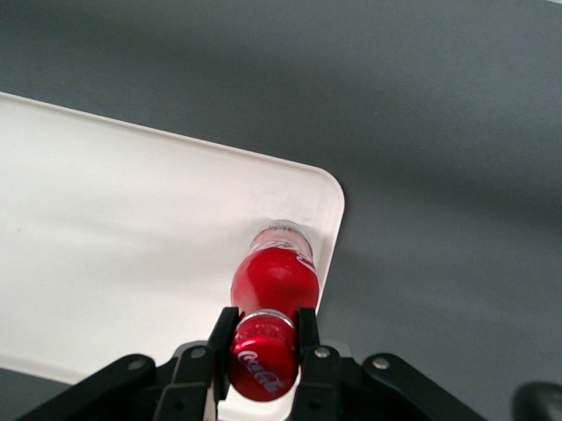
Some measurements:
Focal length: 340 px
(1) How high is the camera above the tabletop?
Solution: 32.7 cm
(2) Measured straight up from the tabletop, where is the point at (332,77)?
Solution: 0.0 cm
